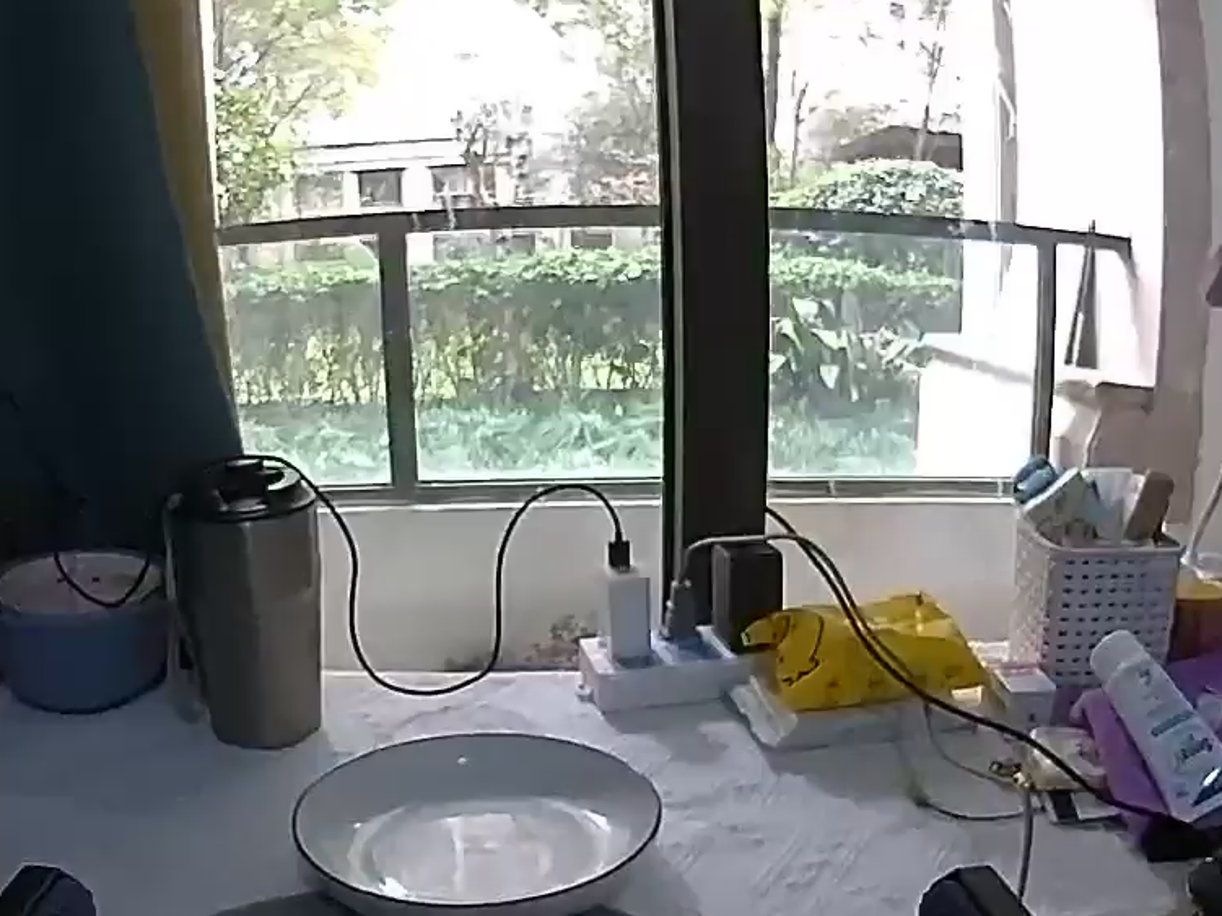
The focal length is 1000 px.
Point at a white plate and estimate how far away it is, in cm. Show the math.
Position in the image: (438, 835)
Edges: (293, 834), (653, 834)
Apparent size = 653 − 293 = 360 px
True size ≈ 17.3 cm
Distance = focal length × true size / apparent size = 1000 × 17.3 / 360 = 48.1 cm
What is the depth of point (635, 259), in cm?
210.2
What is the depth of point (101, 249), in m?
0.607
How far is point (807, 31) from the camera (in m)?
2.015
